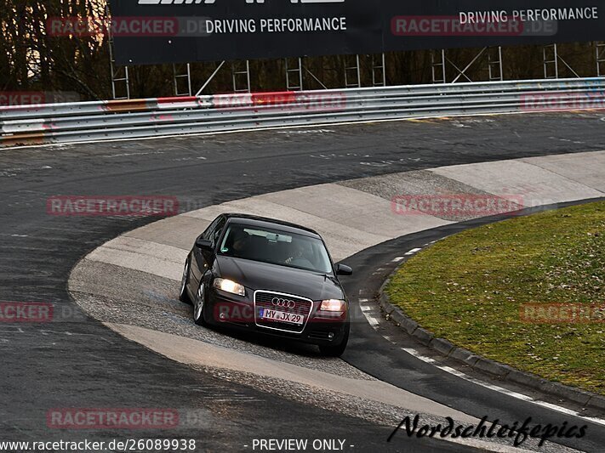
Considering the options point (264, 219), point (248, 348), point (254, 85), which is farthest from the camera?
point (254, 85)

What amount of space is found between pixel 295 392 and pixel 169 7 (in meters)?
23.4

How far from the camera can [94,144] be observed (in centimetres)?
2757

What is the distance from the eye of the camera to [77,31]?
36.6 meters

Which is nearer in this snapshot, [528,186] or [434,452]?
[434,452]

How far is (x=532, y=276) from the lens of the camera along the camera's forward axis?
16.2 meters

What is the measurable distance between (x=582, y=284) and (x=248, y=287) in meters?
5.93

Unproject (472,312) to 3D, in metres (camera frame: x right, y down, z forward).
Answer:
(2.45, 1.24, 14.35)

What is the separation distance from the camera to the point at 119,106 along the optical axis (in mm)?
28215

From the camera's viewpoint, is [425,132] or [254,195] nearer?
[254,195]

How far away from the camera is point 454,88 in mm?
34708

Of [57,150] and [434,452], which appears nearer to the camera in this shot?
[434,452]

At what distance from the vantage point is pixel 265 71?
41.7m

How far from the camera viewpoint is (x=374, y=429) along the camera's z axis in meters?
8.75

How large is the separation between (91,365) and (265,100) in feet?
71.9

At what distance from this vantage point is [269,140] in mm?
29700

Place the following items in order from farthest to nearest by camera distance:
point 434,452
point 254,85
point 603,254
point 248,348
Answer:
point 254,85, point 603,254, point 248,348, point 434,452

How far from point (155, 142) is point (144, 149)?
3.49ft

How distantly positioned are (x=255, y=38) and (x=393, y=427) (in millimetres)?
25305

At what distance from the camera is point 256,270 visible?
41.4ft

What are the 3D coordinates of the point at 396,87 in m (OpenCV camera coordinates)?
(3.13, -4.64, 33.23)

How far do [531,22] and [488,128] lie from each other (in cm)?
726

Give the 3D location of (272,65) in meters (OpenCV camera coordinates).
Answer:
(-1.25, -6.79, 41.75)
